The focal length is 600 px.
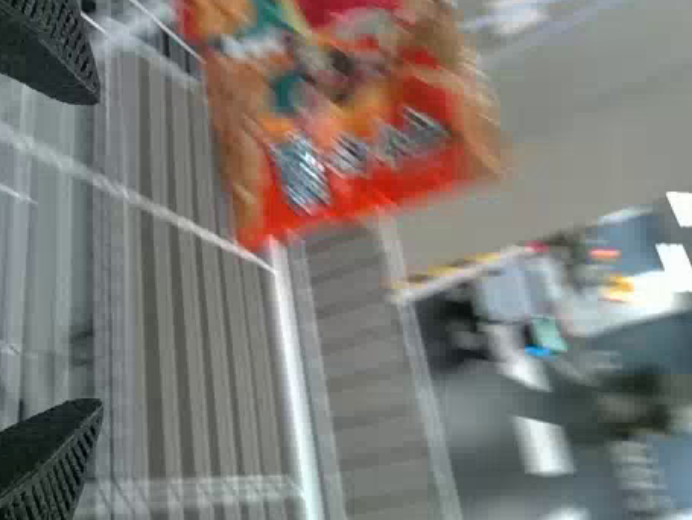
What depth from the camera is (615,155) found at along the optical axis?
65.04 inches

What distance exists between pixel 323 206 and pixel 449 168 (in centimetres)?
9.3

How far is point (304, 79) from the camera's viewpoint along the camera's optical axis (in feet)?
1.366

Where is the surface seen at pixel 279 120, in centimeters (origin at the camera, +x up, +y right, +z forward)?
(9.8, -4.7, 42.0)

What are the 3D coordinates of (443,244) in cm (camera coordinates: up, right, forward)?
(5.4, 32.7, 202.7)

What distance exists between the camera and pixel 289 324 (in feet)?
1.544

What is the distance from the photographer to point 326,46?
16.74 inches

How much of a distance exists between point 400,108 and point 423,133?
0.081 feet

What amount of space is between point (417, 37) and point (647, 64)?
3.977 feet

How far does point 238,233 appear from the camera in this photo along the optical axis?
0.443m

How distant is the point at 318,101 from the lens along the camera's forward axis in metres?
0.414

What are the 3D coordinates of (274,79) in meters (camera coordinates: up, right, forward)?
(0.130, -0.051, 0.426)

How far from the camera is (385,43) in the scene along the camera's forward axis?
0.424 metres

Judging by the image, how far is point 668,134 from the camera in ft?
5.192

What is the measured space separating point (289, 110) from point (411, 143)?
89 mm

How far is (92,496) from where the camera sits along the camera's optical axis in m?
0.272

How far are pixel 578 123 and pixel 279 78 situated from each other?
4.094 feet
